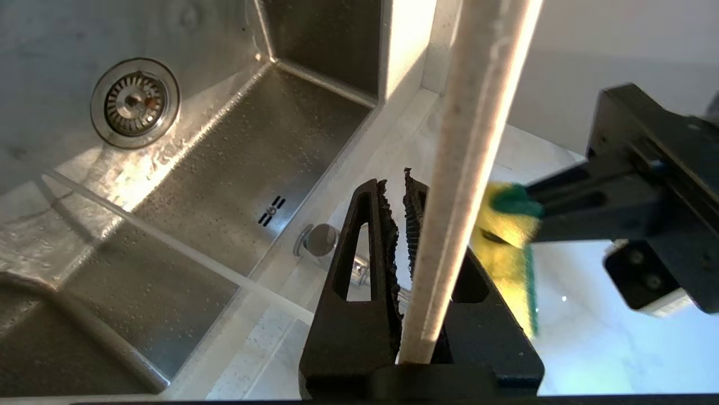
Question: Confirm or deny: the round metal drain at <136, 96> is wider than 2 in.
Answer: Yes

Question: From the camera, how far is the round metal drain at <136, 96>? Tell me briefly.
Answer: Roughly 17.2 in from the viewpoint.

